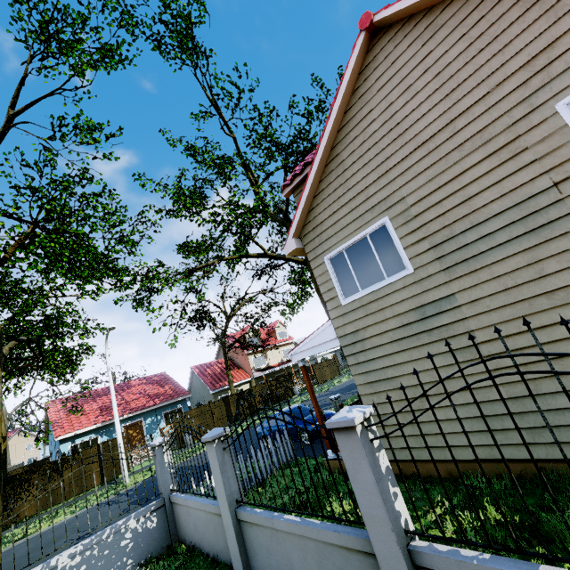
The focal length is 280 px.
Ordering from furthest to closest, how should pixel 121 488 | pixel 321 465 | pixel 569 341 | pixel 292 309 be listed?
pixel 292 309
pixel 121 488
pixel 321 465
pixel 569 341

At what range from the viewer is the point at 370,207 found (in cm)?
671

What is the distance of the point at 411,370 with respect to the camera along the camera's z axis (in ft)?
20.2

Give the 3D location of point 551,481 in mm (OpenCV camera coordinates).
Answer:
(4278, 3149, 4570)

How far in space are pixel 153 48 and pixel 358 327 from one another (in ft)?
70.1

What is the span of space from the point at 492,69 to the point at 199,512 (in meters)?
10.4

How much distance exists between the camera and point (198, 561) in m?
5.91

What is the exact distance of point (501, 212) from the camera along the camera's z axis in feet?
16.3

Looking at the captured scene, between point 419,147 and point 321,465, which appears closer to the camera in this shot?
point 419,147

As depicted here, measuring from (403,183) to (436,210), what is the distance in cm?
96

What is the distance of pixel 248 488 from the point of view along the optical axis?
29.4 feet

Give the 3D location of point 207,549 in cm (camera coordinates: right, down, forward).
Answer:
(-164, 558, 600)

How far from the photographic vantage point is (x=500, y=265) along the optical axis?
500cm

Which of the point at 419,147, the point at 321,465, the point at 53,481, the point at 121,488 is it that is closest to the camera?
the point at 419,147

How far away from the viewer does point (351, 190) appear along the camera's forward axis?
7047 mm

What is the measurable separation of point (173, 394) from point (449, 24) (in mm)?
30611

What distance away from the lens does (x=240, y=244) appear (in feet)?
85.0

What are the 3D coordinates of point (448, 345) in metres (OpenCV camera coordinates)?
(1.48, 0.54, 2.58)

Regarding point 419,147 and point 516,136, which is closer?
point 516,136

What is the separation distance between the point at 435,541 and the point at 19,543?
58.0 feet

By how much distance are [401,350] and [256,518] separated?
422 cm

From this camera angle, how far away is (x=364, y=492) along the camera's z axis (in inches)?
121

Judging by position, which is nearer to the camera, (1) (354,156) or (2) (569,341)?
(2) (569,341)
